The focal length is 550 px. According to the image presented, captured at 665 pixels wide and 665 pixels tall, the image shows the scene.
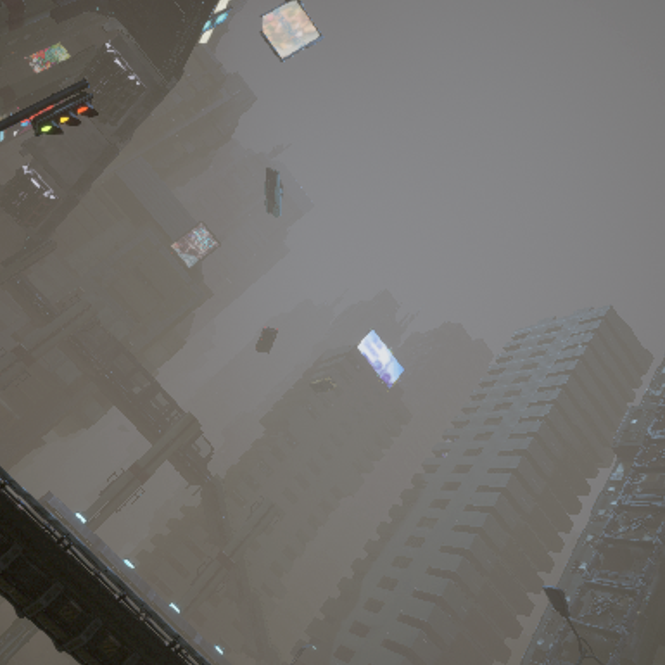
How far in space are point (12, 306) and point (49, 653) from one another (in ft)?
154

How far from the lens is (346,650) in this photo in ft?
187

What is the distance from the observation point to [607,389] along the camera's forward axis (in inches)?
3067

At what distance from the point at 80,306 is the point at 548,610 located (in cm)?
5329

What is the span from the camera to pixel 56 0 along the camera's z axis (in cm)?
3510

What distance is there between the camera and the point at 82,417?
233 feet

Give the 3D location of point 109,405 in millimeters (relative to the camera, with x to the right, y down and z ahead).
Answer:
(-31479, 10493, 76128)

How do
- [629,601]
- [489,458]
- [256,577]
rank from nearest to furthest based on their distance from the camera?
[629,601] → [489,458] → [256,577]

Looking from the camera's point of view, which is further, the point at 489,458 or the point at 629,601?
the point at 489,458

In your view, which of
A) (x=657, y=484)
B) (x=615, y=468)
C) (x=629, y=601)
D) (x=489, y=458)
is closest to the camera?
(x=629, y=601)

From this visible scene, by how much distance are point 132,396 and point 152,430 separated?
4.57m

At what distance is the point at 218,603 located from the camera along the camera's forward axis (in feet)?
234

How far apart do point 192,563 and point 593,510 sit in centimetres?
4899

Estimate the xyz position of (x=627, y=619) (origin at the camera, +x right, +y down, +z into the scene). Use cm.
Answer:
(2069, 2030, 3818)

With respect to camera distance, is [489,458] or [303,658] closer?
[303,658]

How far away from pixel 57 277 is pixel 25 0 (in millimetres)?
45373

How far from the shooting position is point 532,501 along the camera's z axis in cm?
6503

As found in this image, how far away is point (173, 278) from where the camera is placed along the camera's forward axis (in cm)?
7827

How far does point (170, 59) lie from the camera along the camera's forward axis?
131ft

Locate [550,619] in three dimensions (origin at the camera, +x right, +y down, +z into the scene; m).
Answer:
(18.14, 24.18, 45.26)

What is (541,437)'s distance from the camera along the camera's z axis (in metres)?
68.2

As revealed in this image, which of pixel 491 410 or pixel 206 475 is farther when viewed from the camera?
pixel 491 410

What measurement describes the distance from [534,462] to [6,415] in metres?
63.2
